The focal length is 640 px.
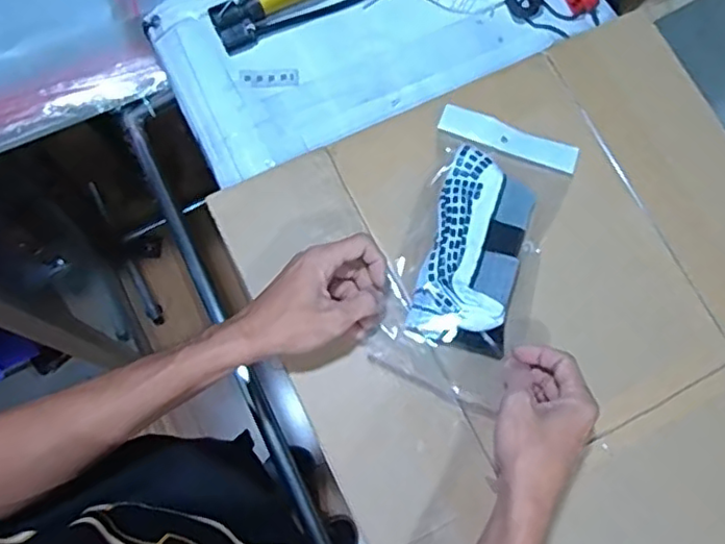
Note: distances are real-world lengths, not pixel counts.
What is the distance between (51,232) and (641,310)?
3.860ft

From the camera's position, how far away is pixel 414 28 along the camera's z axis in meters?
0.691

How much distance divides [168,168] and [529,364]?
1.276m

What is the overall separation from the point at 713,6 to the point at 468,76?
1.241 meters

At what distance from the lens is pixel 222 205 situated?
0.615 m

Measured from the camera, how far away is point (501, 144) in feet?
2.097

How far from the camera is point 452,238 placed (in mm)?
592

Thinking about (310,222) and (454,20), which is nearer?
(310,222)

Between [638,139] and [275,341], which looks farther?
[638,139]

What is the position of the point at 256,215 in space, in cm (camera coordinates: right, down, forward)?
(-10.0, -5.4, 61.2)

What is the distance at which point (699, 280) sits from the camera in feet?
2.069

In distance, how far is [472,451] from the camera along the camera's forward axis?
0.566 meters

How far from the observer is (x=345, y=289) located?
1.910 feet

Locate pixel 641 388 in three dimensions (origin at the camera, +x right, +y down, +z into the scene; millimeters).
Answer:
(252, 105, 583)

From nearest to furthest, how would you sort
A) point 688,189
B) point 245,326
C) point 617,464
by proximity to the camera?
point 245,326 < point 617,464 < point 688,189

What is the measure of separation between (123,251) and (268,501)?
115.4cm

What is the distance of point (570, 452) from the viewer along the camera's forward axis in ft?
1.599

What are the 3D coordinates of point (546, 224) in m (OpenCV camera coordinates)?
(0.179, -0.046, 0.627)

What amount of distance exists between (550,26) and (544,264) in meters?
0.266

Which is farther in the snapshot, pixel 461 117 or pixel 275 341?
pixel 461 117

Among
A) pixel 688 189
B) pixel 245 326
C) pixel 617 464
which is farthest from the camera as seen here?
pixel 688 189

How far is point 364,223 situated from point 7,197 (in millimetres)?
726

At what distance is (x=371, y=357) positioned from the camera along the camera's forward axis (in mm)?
579
